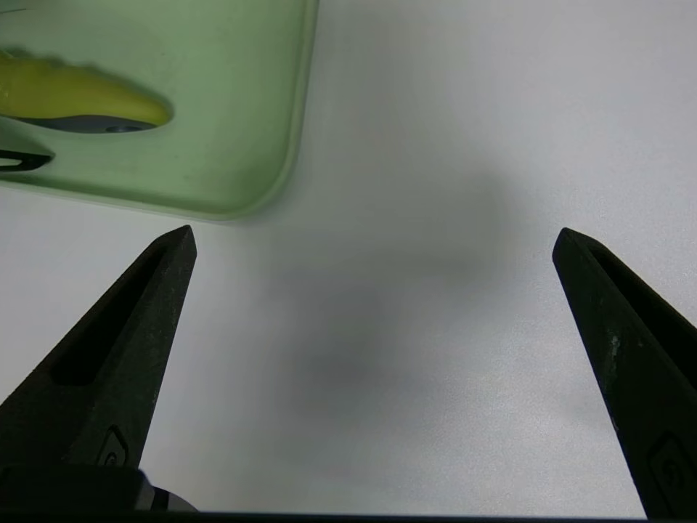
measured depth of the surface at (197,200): 22 cm
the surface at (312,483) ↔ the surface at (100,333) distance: 17 cm
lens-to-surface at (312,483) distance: 22 cm
